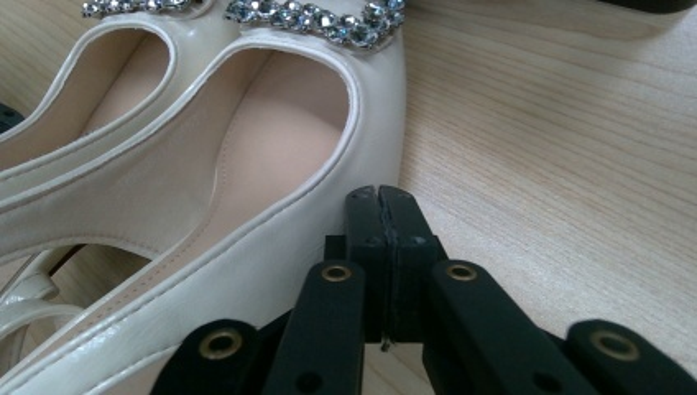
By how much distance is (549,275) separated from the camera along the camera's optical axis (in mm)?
110

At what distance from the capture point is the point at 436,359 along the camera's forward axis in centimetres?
7.0

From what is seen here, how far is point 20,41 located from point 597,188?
0.329 metres

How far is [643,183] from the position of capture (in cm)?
11.1

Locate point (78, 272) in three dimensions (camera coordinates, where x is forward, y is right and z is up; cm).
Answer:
(15.8, -12.0, -3.3)

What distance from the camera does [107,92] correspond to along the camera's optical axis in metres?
0.169

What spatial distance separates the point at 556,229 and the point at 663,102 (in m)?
0.056

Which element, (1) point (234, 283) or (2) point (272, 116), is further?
(2) point (272, 116)

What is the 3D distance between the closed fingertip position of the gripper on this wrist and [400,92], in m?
0.044

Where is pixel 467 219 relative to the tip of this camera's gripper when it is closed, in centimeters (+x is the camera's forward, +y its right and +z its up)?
(0.9, 3.2, -0.1)

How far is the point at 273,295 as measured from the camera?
0.095 metres

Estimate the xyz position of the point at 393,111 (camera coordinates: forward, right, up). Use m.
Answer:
(0.114, 0.015, 0.027)

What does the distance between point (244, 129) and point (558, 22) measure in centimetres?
13.5

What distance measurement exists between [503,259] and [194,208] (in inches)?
4.48

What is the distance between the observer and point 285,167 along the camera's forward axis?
147 millimetres

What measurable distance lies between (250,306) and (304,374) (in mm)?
48

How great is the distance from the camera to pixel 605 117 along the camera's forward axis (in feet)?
0.396

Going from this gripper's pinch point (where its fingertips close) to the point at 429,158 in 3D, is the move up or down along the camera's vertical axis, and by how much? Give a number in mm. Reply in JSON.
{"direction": "up", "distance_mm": 21}

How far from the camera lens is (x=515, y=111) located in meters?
0.130

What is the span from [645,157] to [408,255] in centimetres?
9.4

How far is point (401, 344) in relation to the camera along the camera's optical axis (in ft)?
0.374

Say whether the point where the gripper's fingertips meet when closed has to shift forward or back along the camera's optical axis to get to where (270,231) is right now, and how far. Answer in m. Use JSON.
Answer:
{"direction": "back", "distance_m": 0.019}

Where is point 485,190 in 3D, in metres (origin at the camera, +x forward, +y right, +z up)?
(0.123, 0.048, 0.002)

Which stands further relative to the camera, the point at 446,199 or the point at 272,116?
the point at 272,116

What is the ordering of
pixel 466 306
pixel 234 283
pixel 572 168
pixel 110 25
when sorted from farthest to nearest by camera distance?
pixel 110 25 > pixel 572 168 > pixel 234 283 > pixel 466 306

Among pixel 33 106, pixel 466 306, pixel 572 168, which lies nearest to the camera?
pixel 466 306

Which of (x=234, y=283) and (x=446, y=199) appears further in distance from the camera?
(x=446, y=199)
